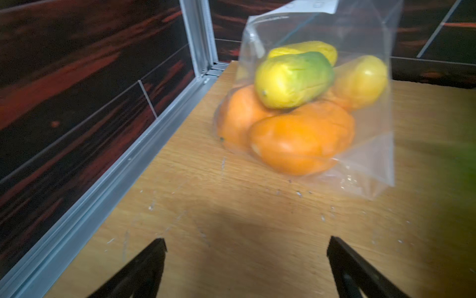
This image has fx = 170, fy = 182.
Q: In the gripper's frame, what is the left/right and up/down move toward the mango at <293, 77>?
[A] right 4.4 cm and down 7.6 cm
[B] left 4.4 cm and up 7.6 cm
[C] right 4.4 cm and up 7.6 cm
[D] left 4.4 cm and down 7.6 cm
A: C
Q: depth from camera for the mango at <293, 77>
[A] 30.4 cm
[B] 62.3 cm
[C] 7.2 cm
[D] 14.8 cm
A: D
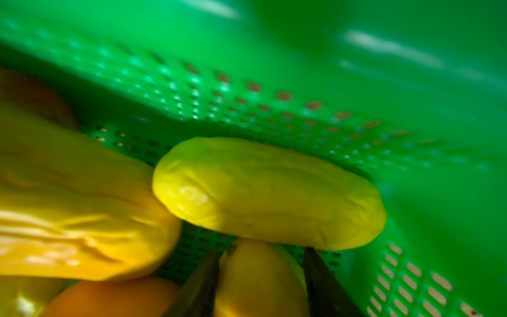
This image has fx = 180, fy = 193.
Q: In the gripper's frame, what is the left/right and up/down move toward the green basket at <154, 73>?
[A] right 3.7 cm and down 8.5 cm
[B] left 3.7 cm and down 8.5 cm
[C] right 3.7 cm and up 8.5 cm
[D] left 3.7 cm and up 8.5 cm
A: D
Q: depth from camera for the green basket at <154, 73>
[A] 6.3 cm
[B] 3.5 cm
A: A
